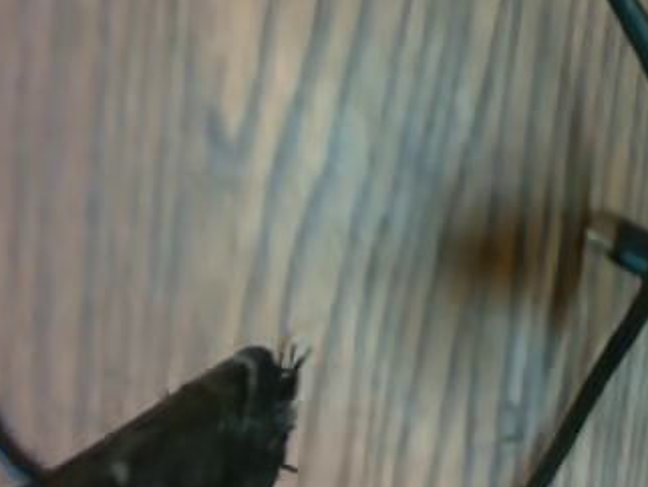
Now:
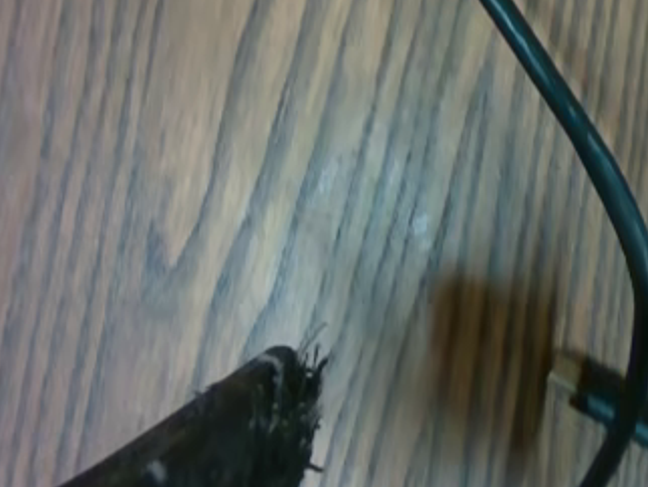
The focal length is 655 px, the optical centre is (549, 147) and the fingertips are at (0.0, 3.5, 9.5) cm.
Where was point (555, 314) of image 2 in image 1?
[591, 180]
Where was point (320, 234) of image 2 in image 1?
[367, 109]
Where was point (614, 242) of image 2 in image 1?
out of view
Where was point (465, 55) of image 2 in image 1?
out of view
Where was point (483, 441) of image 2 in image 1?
[528, 290]
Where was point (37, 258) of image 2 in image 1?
[108, 138]
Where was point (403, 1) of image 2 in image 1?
out of view
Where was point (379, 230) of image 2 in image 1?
[422, 103]
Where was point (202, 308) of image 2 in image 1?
[262, 178]
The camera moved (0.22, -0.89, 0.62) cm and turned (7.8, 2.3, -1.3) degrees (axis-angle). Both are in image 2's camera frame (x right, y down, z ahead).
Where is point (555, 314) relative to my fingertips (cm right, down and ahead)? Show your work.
Same point in image 1: (591, 180)
Lens distortion: small
Corrected for the turn = (591, 180) rotated by (-7.8, -2.3, 1.3) degrees = (563, 271)
Parallax in y = 271 - 314 = -43 px
Pixels from centre = 271 - 147 = 124 px
Depth = (focal length * move down - pixels from centre * move ahead) / parallax = (655 * (-0.89) - 124 * 0.62) / (-43) = (-582.95 - 76.88) / (-43) = -659.83 / (-43) = 15.3 cm
Right of the camera = (x - centre x) * depth / focal length = (555 - 549) * 15.3 / 655 = 0.1 cm
Down from the camera = (y - centre y) * depth / focal length = (314 - 147) * 15.3 / 655 = 3.9 cm
From the fingertips = (right, down, depth) - fingertips = (0.1, 3.9, 15.3) - (0.0, 3.5, 9.5) = (0.1, 0.4, 5.8) cm
Between the fingers? no
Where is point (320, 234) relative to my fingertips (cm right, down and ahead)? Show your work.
Same point in image 1: (367, 109)
Lens distortion: small
Corrected for the turn = (367, 109) rotated by (-7.8, -2.3, 1.3) degrees = (338, 194)
Parallax in y = 194 - 234 = -40 px
Pixels from centre = 194 - 147 = 47 px
Depth = (focal length * move down - pixels from centre * move ahead) / parallax = (655 * (-0.89) - 47 * 0.62) / (-40) = (-582.95 - 29.14) / (-40) = -612.09 / (-40) = 15.3 cm
Right of the camera = (x - centre x) * depth / focal length = (320 - 549) * 15.3 / 655 = -5.3 cm
Down from the camera = (y - centre y) * depth / focal length = (234 - 147) * 15.3 / 655 = 2.0 cm
From the fingertips = (right, down, depth) - fingertips = (-5.3, 2.0, 15.3) - (0.0, 3.5, 9.5) = (-5.3, -1.5, 5.8) cm
Between the fingers? no
